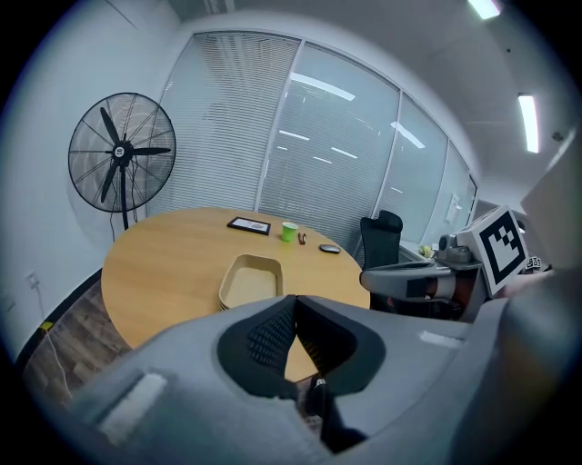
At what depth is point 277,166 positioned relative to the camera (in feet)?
3.316

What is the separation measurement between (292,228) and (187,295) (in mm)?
462

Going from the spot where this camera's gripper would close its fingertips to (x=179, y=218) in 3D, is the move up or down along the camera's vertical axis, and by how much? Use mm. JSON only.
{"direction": "up", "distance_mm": 104}

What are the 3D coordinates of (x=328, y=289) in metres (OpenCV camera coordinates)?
(0.107, 0.179, 0.381)

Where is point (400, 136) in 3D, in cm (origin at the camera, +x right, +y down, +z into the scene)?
(108.3, -93.1, 100.9)

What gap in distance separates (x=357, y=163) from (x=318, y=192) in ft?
1.448

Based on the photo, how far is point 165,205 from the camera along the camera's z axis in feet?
3.111

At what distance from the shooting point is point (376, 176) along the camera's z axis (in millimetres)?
1135

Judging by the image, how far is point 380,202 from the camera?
1227 mm

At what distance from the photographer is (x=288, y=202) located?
1.117 meters

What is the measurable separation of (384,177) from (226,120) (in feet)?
4.777

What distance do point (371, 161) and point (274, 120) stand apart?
904 millimetres

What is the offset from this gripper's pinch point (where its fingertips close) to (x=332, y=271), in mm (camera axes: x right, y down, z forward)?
(139, 102, 375)

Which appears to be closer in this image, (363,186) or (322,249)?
(322,249)

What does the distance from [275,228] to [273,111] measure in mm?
902

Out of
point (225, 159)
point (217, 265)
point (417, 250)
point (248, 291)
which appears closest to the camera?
point (248, 291)

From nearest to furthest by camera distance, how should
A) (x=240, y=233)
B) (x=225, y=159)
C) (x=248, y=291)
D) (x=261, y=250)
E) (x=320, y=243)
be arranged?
(x=248, y=291), (x=261, y=250), (x=240, y=233), (x=320, y=243), (x=225, y=159)

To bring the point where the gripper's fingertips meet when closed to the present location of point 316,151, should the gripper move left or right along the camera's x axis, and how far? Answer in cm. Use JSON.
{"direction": "right", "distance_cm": 17.9}

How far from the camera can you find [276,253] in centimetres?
50.3

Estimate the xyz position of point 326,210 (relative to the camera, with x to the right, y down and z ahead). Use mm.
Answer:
(302, -167, 1183)

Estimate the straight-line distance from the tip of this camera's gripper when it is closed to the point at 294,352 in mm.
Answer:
178

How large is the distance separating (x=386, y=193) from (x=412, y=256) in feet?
2.160

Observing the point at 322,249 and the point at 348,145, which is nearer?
the point at 322,249

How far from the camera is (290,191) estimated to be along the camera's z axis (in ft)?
3.568

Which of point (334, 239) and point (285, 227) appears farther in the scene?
point (334, 239)

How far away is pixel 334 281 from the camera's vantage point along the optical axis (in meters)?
0.428

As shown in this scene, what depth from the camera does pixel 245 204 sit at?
1.068 m
